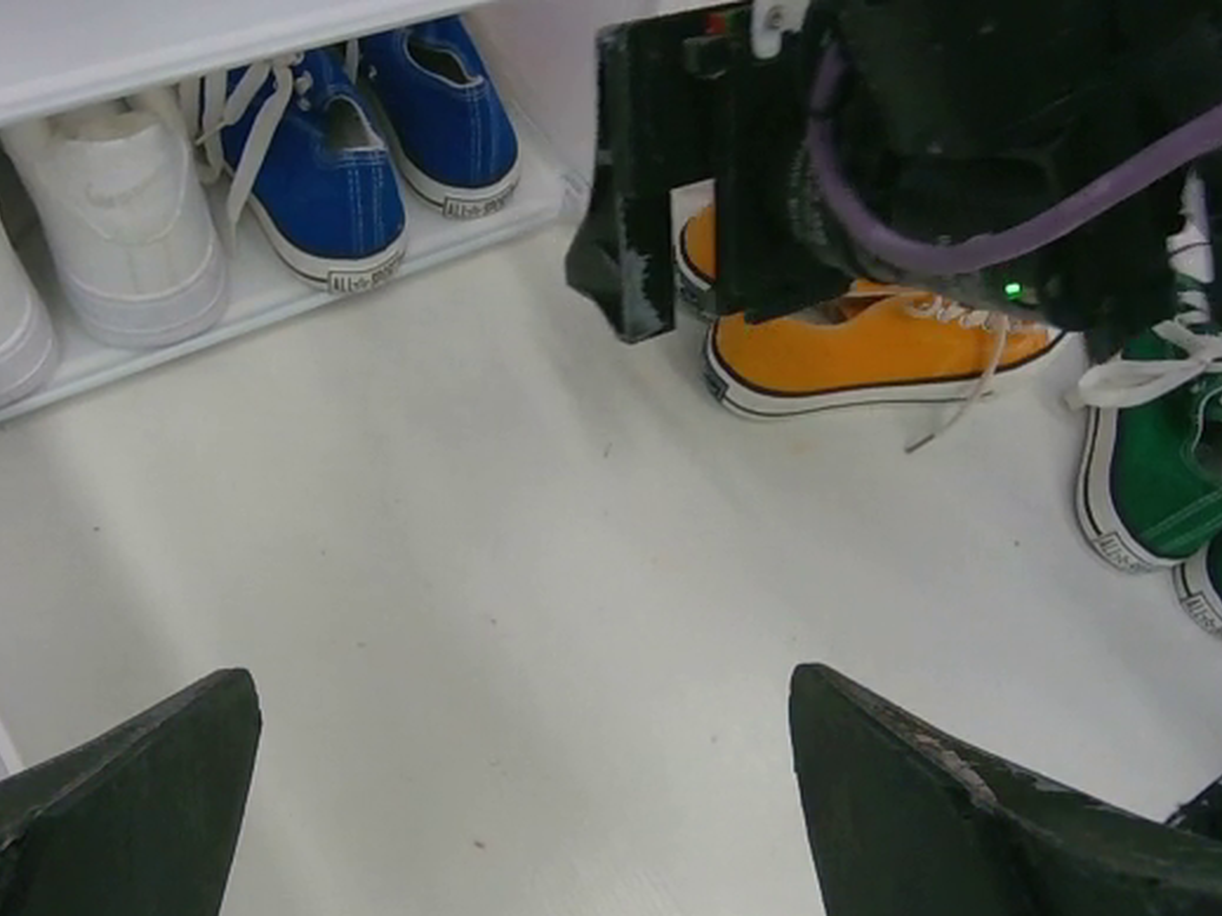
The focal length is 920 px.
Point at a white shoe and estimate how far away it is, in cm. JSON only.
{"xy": [107, 170], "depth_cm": 36.2}
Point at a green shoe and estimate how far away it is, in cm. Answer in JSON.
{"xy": [1173, 406], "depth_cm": 52.4}
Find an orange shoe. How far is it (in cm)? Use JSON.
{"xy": [902, 347], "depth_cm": 49.6}
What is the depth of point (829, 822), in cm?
12.6
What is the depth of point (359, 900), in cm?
37.7
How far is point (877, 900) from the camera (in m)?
0.107
